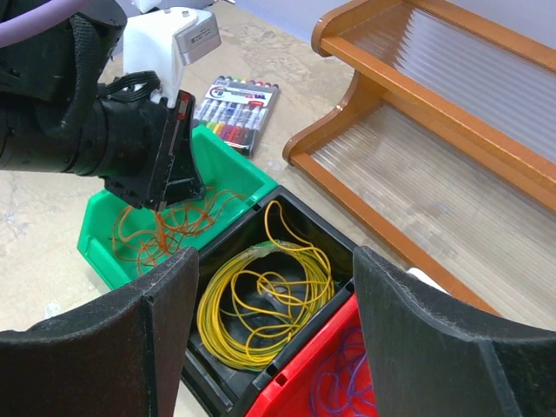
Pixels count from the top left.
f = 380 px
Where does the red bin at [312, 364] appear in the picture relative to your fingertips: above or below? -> below
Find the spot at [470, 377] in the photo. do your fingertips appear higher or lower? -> higher
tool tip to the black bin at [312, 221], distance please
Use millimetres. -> 196 millimetres
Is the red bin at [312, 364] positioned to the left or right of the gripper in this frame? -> right
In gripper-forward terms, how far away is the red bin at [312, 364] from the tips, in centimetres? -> 0.9 centimetres
